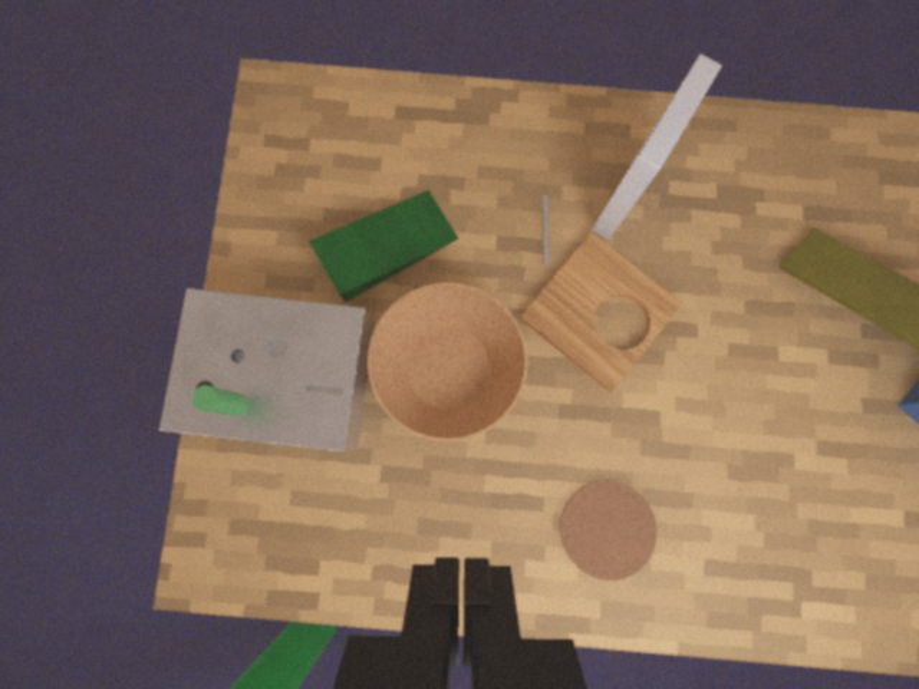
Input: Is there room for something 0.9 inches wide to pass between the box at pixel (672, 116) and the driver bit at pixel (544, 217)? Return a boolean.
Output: True
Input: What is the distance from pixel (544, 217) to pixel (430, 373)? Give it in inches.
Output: Approximately 7.3 inches.
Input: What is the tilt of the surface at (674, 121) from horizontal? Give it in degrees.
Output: Approximately 0°.
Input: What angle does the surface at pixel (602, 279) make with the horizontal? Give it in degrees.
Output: Approximately 0°.
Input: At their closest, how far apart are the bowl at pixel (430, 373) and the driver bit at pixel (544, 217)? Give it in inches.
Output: Approximately 3.2 inches.
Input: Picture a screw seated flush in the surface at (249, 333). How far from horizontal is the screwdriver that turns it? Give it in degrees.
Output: Approximately 90°.
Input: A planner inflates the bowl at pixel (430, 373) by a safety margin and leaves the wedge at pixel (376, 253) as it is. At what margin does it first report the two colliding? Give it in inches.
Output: Approximately 1.9 inches.
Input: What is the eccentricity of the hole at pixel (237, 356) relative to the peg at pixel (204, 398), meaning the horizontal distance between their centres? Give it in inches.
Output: Approximately 1.6 inches.
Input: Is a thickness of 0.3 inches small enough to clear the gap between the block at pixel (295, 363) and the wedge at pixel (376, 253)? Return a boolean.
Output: True
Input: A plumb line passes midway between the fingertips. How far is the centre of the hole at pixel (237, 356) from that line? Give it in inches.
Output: Approximately 8.4 inches.
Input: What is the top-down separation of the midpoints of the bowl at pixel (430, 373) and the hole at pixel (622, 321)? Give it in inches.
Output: Approximately 6.5 inches.
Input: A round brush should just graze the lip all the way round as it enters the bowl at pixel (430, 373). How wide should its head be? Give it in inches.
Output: Approximately 5.1 inches.
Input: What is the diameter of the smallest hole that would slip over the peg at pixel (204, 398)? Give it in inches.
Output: Approximately 0.7 inches.
